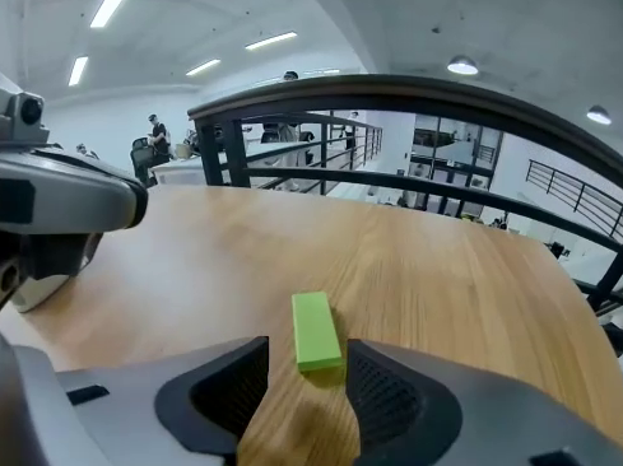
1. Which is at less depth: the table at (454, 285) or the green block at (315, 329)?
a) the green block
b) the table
a
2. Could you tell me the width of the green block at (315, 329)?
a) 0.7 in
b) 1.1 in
b
